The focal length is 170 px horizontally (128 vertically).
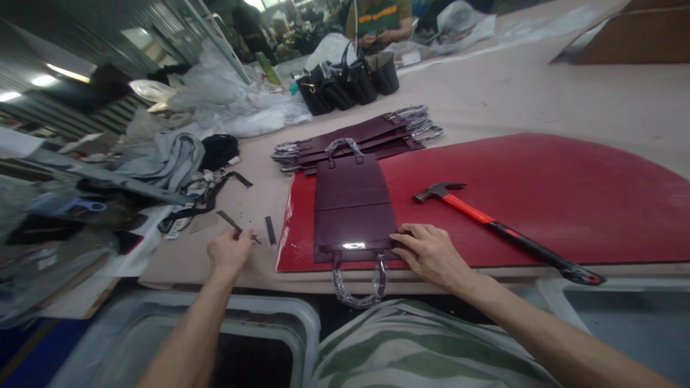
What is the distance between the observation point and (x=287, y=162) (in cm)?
59.1

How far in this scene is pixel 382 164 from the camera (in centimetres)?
47.4

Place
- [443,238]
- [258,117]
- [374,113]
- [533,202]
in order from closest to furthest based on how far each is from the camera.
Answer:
[443,238]
[533,202]
[374,113]
[258,117]

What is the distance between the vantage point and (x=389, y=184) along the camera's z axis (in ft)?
1.399

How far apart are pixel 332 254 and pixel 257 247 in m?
0.208

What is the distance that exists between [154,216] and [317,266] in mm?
611

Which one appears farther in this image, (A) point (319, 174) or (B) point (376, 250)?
(A) point (319, 174)

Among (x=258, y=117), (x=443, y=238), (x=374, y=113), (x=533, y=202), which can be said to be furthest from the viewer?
(x=258, y=117)

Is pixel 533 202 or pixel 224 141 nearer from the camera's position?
pixel 533 202

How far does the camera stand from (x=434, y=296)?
0.344 metres

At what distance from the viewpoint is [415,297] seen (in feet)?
1.163

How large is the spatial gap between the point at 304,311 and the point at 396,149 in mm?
610

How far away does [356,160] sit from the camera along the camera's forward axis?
0.500 meters

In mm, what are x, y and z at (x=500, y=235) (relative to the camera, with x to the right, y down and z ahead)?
(286, 95, 299)

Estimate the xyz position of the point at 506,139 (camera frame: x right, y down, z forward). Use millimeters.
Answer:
(415, -181, 419)

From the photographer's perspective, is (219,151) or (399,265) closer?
(399,265)

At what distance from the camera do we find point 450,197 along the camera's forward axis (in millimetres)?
350

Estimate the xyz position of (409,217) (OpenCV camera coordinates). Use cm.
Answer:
(15.6, 6.6, 36.6)

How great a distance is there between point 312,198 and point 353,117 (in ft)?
1.764

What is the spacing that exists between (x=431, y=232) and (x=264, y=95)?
1019 mm

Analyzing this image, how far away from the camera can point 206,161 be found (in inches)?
28.86

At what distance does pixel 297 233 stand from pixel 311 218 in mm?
55

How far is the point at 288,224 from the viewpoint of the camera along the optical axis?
437mm
